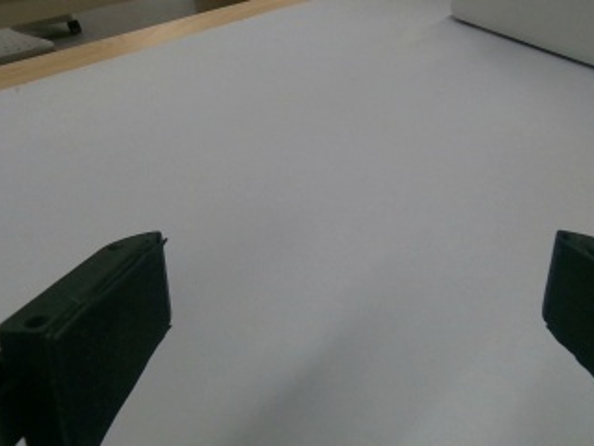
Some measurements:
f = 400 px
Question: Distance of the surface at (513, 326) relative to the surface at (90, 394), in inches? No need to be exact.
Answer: Roughly 7 in.

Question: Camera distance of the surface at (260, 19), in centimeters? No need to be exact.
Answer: Roughly 41 cm.

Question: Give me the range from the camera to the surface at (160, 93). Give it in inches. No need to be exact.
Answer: Roughly 12 in.

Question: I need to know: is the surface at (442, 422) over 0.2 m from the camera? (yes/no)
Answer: No.

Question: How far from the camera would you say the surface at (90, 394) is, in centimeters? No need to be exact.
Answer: Roughly 7 cm.

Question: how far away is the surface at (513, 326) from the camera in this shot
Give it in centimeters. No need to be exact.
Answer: Roughly 17 cm.

